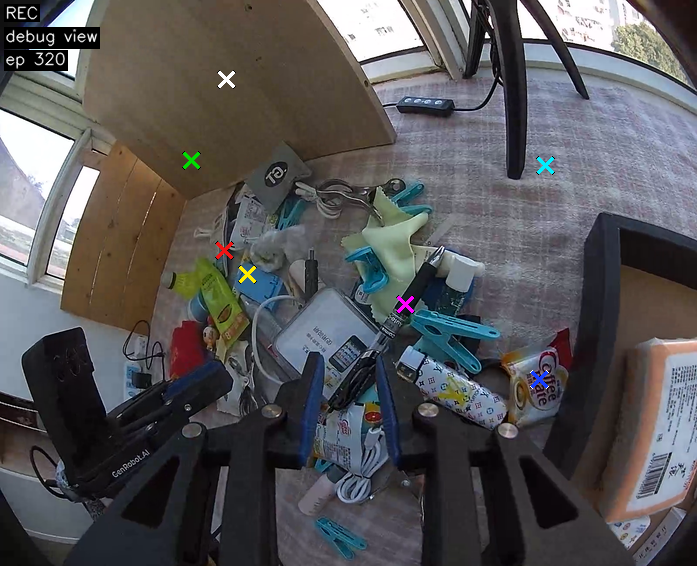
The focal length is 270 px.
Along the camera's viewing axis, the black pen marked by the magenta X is 174 millimeters out.
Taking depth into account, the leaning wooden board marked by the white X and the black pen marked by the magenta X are 310 millimeters apart.
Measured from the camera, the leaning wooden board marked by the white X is 211 millimeters away.
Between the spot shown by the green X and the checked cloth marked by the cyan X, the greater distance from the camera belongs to the spot shown by the green X.
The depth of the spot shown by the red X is 347 millimeters.
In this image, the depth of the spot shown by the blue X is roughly 133 millimeters.
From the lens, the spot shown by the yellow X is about 309 millimeters away.
